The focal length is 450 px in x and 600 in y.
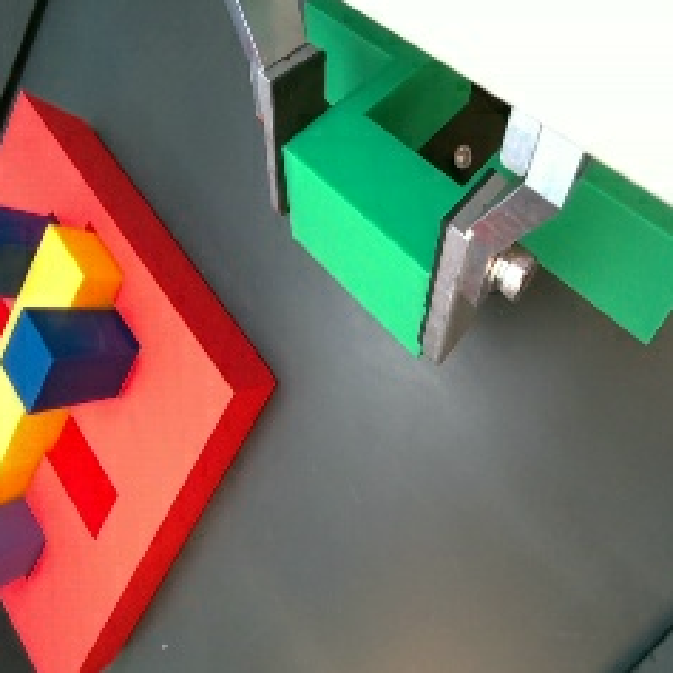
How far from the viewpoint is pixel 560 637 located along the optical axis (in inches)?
9.35

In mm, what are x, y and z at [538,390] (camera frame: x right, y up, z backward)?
(109, -22, -240)

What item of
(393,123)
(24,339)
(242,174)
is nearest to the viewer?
(393,123)

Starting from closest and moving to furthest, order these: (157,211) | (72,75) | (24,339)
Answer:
(24,339) < (157,211) < (72,75)

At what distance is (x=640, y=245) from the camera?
0.14 m

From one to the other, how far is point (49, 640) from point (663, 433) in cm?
39.5

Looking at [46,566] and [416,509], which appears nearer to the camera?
[416,509]

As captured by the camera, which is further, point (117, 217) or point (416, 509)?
point (117, 217)

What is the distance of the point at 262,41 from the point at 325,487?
207 millimetres

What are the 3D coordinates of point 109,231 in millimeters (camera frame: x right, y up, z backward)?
(-143, 50, -279)

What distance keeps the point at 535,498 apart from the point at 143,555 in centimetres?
23.5

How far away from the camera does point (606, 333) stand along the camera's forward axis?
0.23 meters

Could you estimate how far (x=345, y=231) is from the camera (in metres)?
0.14

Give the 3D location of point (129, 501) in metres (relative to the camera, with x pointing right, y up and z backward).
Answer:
(-0.131, -0.078, -0.278)

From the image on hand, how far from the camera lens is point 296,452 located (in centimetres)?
29.4

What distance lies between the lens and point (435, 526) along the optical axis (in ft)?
0.86

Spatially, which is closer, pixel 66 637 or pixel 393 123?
pixel 393 123

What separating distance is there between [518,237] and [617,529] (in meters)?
0.19

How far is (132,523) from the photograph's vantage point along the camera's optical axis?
277mm

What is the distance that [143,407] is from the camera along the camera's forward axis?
10.71 inches

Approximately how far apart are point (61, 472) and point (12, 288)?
0.10m

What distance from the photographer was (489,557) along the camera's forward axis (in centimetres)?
25.1

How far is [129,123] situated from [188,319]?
156 millimetres
